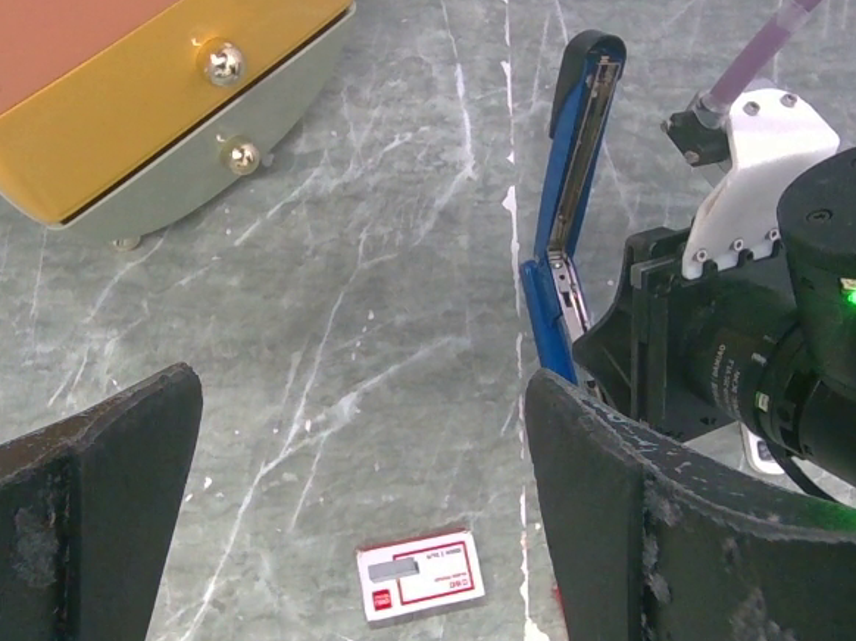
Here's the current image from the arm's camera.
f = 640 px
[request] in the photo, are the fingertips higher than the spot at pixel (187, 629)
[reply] yes
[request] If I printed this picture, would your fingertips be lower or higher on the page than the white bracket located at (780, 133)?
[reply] lower
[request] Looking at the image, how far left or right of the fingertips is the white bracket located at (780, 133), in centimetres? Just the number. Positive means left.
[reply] -15.6
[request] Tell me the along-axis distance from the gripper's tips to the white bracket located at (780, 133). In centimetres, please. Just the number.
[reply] 12.4
